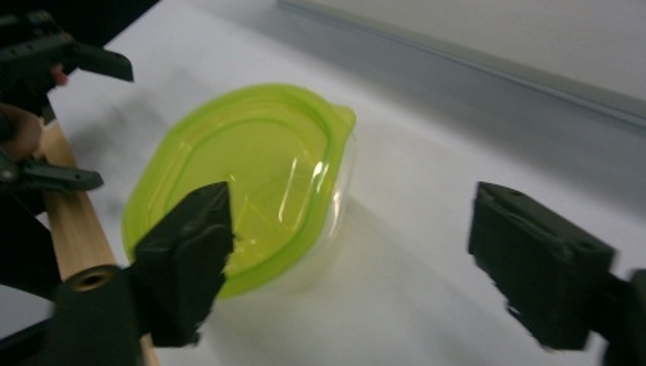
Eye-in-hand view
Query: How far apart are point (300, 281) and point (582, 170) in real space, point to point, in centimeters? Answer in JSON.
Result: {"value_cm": 15}
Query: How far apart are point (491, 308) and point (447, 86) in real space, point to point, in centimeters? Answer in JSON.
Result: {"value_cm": 13}
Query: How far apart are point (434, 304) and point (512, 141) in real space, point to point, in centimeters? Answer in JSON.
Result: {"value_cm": 9}
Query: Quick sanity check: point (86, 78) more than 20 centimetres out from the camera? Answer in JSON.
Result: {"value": true}
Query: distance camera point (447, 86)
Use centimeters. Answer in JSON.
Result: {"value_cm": 20}
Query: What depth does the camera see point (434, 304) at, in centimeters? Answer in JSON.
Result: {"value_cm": 15}
